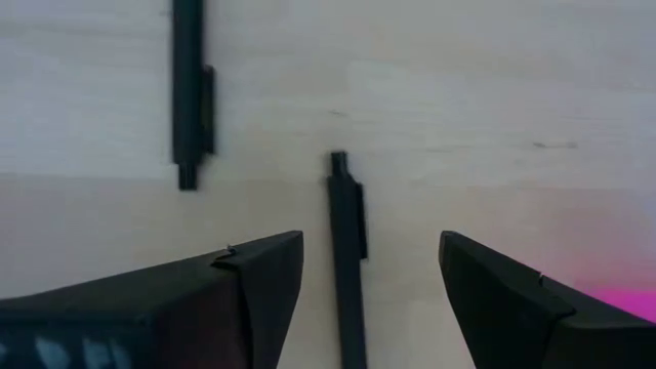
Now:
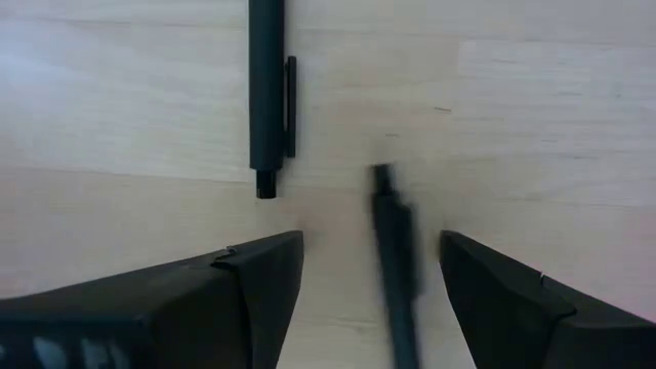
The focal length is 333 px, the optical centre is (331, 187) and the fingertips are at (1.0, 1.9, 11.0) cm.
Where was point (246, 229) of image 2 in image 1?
[166, 221]
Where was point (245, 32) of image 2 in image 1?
[164, 43]
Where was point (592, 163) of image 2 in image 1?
[451, 155]
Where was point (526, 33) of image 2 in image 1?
[394, 57]
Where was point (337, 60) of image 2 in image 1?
[248, 72]
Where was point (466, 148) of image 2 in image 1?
[362, 144]
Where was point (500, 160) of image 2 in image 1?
[390, 154]
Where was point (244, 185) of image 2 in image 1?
[161, 181]
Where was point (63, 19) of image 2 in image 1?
out of view
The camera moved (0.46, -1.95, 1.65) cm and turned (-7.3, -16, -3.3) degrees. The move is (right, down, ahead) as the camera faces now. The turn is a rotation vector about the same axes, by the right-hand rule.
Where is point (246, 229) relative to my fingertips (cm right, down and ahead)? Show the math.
Same point in image 1: (166, 221)
Lens distortion: small
With the camera's turn undone = (166, 221) rotated by (7.3, 16, 3.3) degrees = (270, 171)
Disparity in y = 171 - 229 = -58 px
Pixels from centre = 171 - 187 = -16 px
Depth = (focal length * move down - pixels from centre * move ahead) / disparity = (333 * (-1.95) - (-16) * 1.65) / (-58) = (-649.35 - (-26.4)) / (-58) = -622.95 / (-58) = 10.7 cm
Right of the camera = (x - centre x) * depth / focal length = (246 - 331) * 10.7 / 333 = -2.7 cm
Down from the camera = (y - centre y) * depth / focal length = (229 - 187) * 10.7 / 333 = 1.3 cm
From the fingertips = (right, down, depth) - fingertips = (-2.7, 1.3, 10.7) - (1.0, 1.9, 11.0) = (-3.7, -0.6, -0.3) cm
If I closed now, would that point be between the fingertips? maybe
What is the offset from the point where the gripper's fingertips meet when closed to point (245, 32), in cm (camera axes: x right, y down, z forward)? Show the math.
Same point in image 1: (164, 43)
Lens distortion: small
With the camera's turn undone = (164, 43) rotated by (7.3, 16, 3.3) degrees = (271, -1)
Disparity in y = -1 - 32 = -33 px
Pixels from centre = -1 - 187 = -188 px
Depth = (focal length * move down - pixels from centre * move ahead) / disparity = (333 * (-1.95) - (-188) * 1.65) / (-33) = (-649.35 - (-310.2)) / (-33) = -339.15 / (-33) = 10.3 cm
Right of the camera = (x - centre x) * depth / focal length = (245 - 331) * 10.3 / 333 = -2.7 cm
Down from the camera = (y - centre y) * depth / focal length = (32 - 187) * 10.3 / 333 = -4.8 cm
From the fingertips = (right, down, depth) - fingertips = (-2.7, -4.8, 10.3) - (1.0, 1.9, 11.0) = (-3.7, -6.7, -0.7) cm
If I closed now, would that point be between the fingertips? no
